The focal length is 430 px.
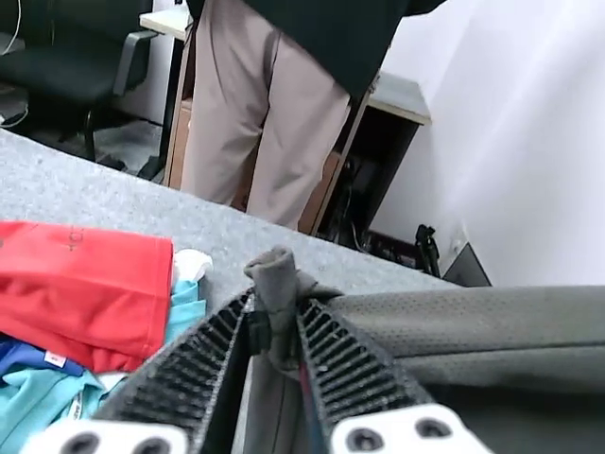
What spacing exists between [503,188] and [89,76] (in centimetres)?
141.2

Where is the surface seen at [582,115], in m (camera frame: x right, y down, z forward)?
(0.689, -0.251, 1.020)

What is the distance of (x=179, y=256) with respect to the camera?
1.811ft

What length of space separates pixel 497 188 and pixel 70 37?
1661mm

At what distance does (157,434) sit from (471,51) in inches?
64.32

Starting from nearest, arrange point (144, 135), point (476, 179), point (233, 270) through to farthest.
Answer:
point (233, 270) → point (476, 179) → point (144, 135)

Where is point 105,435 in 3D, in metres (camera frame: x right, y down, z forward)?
(-0.030, 0.035, 0.070)

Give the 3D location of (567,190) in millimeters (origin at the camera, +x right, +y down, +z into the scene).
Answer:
(648, -73, 1015)

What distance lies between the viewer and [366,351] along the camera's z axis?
0.312ft

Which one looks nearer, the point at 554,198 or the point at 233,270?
the point at 233,270

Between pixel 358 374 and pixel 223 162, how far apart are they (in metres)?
0.900

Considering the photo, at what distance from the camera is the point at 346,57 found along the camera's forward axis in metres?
0.770

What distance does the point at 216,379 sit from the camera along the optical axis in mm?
91

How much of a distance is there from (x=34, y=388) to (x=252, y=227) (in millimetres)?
350

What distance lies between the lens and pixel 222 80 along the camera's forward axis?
854 mm

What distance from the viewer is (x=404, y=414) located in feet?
0.245

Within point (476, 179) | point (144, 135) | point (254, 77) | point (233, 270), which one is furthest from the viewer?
point (144, 135)

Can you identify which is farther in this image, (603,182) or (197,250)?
(603,182)

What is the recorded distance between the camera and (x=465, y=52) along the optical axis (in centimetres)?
147.3

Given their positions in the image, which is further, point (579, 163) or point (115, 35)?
point (115, 35)

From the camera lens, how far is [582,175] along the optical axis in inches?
38.45

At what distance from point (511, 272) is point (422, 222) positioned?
22.85 inches

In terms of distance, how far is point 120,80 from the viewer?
1.461 meters
